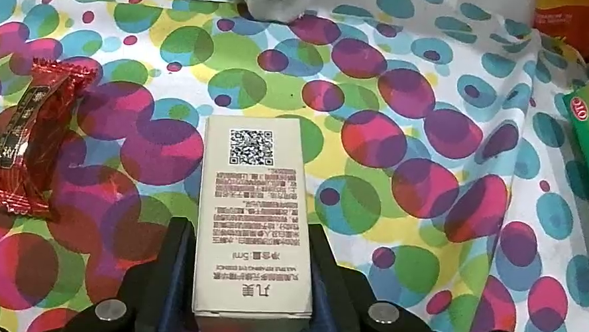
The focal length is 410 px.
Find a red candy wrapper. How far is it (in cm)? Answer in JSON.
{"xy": [14, 184], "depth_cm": 12.3}
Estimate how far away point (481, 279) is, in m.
0.103
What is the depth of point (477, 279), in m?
0.103
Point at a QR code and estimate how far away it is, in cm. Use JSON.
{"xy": [250, 145], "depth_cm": 11.8}
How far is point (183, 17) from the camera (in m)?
0.200
